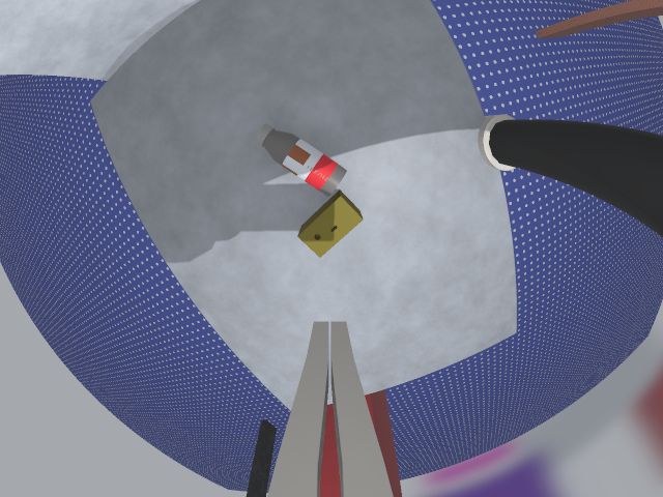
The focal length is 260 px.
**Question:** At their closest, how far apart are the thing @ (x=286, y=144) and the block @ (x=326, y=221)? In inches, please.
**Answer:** 0.3 inches

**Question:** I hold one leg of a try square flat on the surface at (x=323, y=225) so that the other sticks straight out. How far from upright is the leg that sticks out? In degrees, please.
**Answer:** 0 degrees

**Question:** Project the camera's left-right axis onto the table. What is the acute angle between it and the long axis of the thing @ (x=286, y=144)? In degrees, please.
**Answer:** 35 degrees

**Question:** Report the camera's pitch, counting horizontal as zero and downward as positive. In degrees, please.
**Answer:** 67 degrees

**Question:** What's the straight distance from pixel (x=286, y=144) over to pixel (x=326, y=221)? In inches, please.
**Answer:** 4.4 inches

